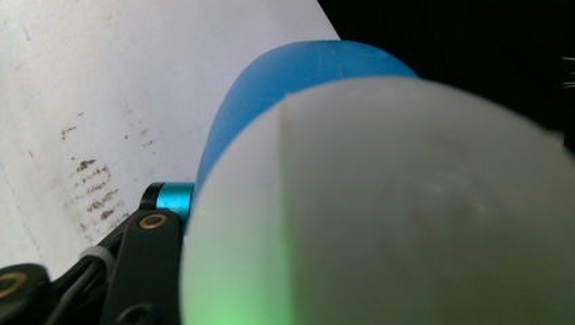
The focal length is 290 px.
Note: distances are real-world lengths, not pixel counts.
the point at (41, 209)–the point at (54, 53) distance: 5.3in
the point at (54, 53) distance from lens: 10.0in
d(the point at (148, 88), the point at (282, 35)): 4.9in
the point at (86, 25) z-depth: 10.1in
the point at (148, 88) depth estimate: 9.8in
